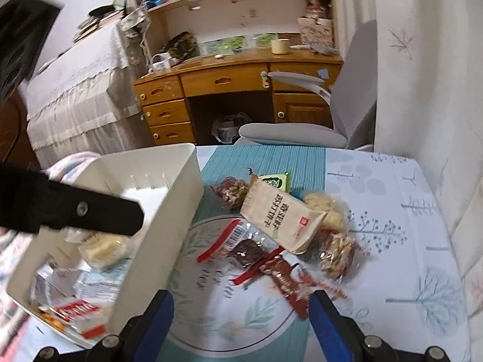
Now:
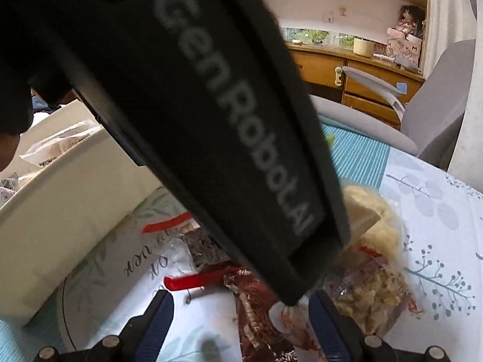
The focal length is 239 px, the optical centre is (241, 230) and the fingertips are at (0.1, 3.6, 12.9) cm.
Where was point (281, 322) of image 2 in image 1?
[298, 277]
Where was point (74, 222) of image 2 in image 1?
[157, 270]
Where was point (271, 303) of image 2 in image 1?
[290, 270]
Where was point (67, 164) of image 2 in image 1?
[149, 234]
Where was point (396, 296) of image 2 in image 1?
[348, 246]
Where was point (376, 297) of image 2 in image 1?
[338, 251]
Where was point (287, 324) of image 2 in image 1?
[301, 278]
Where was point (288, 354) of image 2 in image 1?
[307, 291]
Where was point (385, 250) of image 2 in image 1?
[335, 227]
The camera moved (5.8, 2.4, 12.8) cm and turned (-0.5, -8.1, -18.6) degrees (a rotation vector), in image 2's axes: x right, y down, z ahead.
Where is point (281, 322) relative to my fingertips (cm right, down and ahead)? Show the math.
In image 1: (298, 277)
Lens distortion: small
Without the rotation = (298, 277) rotated by (0.5, 8.1, 18.6) degrees = (316, 299)
Parallax in x = 316 - 281 = 35 px
Pixels from centre = 316 - 241 = 75 px
Depth = (focal length × move right - pixels from centre × move ahead) / parallax = (239 × 5.8 - 75 × 12.8) / 35 = (1386.2 - 960) / 35 = 426.2 / 35 = 12.2 cm
Right of the camera ≈ 2.2 cm
Down from the camera ≈ 5.0 cm
Offset = (right, down, depth) - fingertips = (2.2, 5.0, 12.2) - (0.1, 3.6, 12.9) = (2.1, 1.4, -0.7) cm
Between the fingers? maybe
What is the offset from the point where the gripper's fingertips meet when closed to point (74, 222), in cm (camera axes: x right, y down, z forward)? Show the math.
In image 1: (157, 270)
Lens distortion: too large to triangulate
Estimated depth ≈ 15.0 cm
Right of the camera ≈ -12.7 cm
Down from the camera ≈ -0.6 cm
Offset = (right, down, depth) - fingertips = (-12.7, -0.6, 15.0) - (0.1, 3.6, 12.9) = (-12.8, -4.2, 2.1) cm
Between the fingers? no
